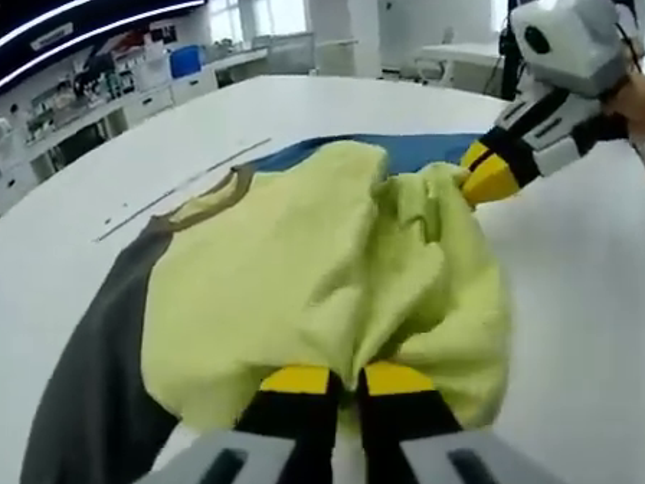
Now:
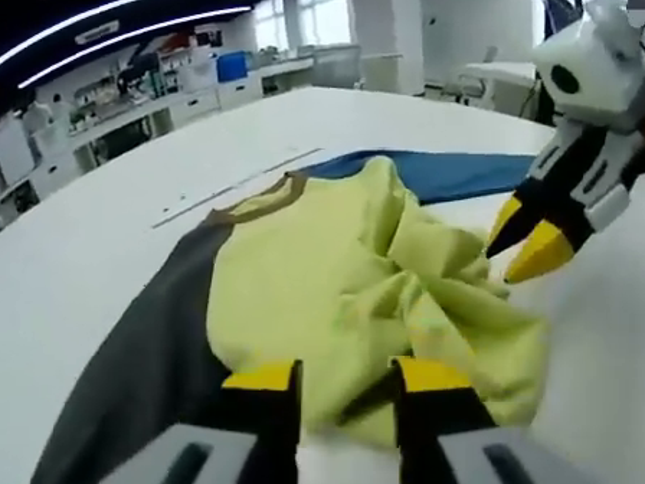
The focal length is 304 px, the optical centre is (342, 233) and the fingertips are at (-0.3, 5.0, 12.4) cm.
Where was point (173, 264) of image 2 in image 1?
[110, 285]
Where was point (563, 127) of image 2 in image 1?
[531, 87]
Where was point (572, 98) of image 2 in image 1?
[542, 59]
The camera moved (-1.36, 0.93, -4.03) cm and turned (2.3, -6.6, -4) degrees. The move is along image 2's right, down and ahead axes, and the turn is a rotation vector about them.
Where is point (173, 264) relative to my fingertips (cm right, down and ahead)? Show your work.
Same point in image 1: (110, 285)
Lens distortion: too large to triangulate
Depth by eye ≈ 27.7 cm
Right of the camera ≈ -17.4 cm
Down from the camera ≈ 3.2 cm
From the fingertips = (right, down, depth) - fingertips = (-17.4, 3.2, 27.7) - (-0.3, 5.0, 12.4) = (-17.1, -1.8, 15.3) cm
If I closed now, would that point be between the fingertips? no
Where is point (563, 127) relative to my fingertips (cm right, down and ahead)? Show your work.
Same point in image 1: (531, 87)
Lens distortion: too large to triangulate
Depth by eye ≈ 18.3 cm
Right of the camera ≈ 17.5 cm
Down from the camera ≈ -8.4 cm
From the fingertips = (right, down, depth) - fingertips = (17.5, -8.4, 18.3) - (-0.3, 5.0, 12.4) = (17.8, -13.4, 5.9) cm
If I closed now, would that point be between the fingertips? no
